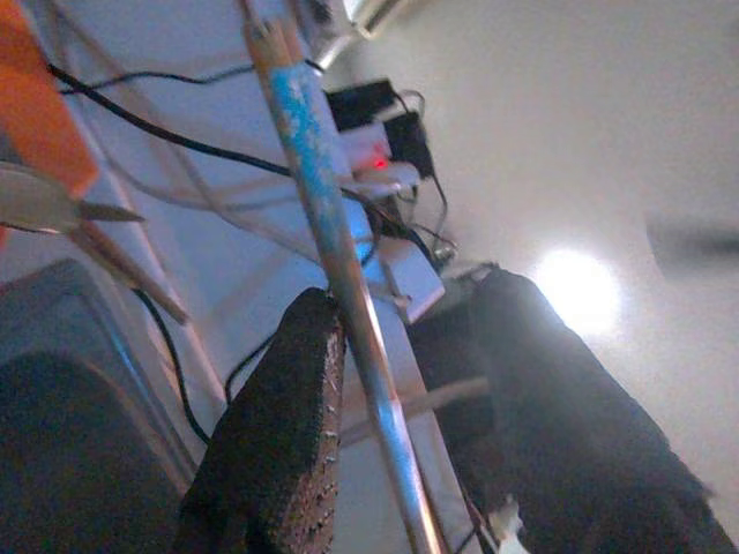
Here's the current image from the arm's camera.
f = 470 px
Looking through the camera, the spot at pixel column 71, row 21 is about 0.36 meters away.
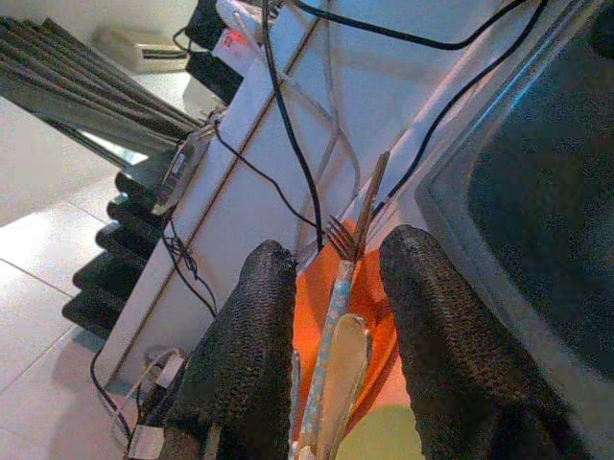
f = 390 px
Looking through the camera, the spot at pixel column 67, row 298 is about 0.80 meters away.
